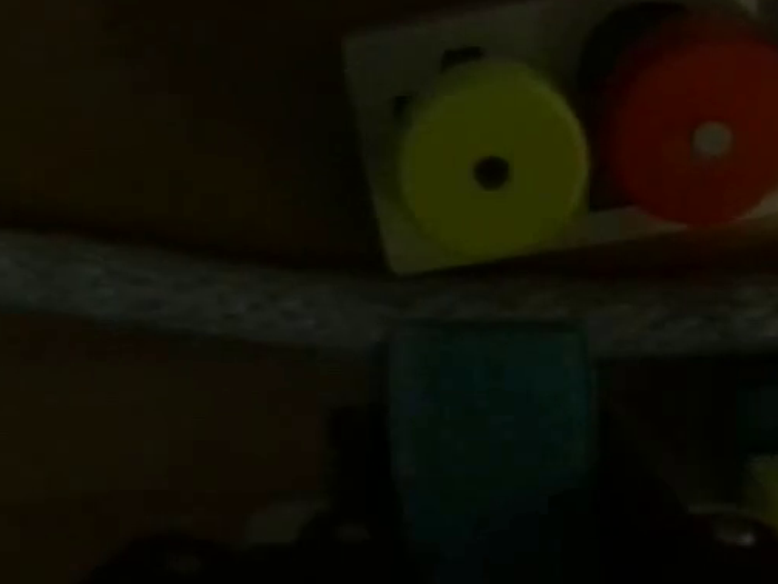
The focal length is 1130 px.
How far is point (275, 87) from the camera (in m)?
0.25
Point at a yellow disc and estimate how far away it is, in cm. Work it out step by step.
Location: (490, 146)
Edge pixels: (493, 61), (493, 255)
Size in the image = 255 - 61 = 194 px
Actual size ≈ 3.8 cm
Distance from the camera = focal length * actual size / size in the image = 1130 * 3.8 / 194 = 22.1 cm
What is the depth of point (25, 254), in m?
0.26
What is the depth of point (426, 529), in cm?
14.5
